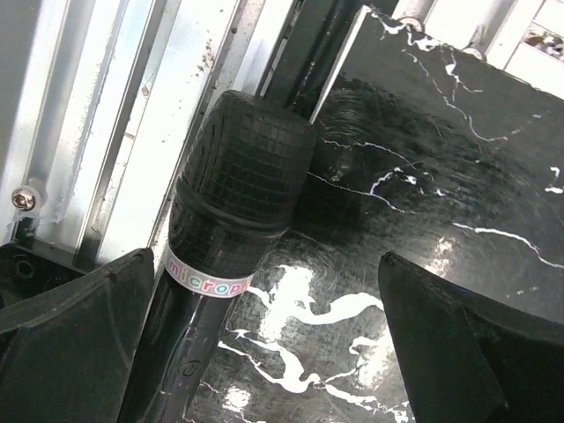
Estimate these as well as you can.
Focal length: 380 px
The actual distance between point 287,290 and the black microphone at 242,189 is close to 6.5 cm.
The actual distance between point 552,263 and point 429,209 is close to 6.2 cm.
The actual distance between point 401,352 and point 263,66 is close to 11.5 cm.
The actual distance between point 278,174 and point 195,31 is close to 6.6 cm.
